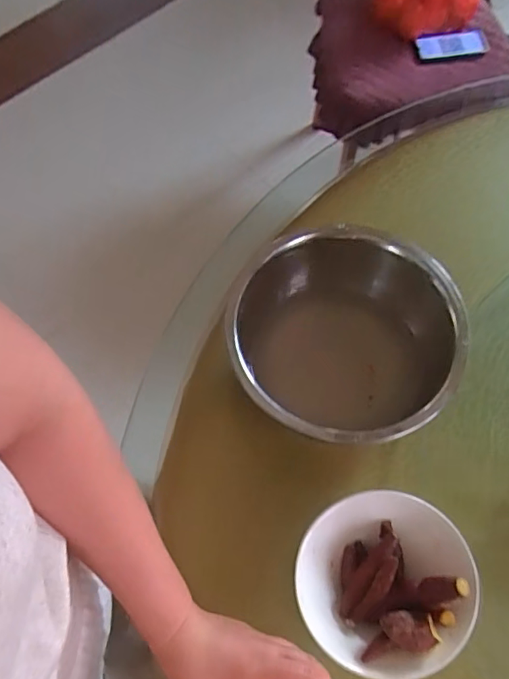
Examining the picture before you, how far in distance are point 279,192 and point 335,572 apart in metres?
1.229

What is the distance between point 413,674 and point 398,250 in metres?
0.441

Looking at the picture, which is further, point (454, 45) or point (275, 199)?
point (275, 199)

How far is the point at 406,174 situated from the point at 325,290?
9.74 inches

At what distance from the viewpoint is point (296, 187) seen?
1.532 metres

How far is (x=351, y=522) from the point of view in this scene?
0.516m

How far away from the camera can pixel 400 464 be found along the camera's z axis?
608 mm

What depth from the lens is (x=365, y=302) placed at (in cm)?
63.6

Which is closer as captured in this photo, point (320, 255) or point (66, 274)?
point (320, 255)

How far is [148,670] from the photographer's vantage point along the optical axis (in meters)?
0.664

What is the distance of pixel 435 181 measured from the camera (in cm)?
78.6

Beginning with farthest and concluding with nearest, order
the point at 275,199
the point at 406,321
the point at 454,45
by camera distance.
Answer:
the point at 275,199 > the point at 454,45 > the point at 406,321

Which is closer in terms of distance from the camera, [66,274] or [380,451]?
[380,451]

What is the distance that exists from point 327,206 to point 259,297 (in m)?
0.217

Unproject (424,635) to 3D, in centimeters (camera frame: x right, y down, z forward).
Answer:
(16.0, 27.7, 43.9)

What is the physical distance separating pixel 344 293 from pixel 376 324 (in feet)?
0.177

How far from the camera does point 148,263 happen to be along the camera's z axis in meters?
2.017

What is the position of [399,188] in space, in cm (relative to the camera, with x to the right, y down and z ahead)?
(20.3, -19.9, 78.5)

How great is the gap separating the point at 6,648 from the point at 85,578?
17.0cm

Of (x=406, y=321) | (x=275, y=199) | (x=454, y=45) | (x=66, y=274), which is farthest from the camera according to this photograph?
(x=66, y=274)

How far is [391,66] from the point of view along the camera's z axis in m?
1.369

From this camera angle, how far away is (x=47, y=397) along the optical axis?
33.7 cm

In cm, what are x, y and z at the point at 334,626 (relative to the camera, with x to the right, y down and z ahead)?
(8.0, 28.6, 46.9)
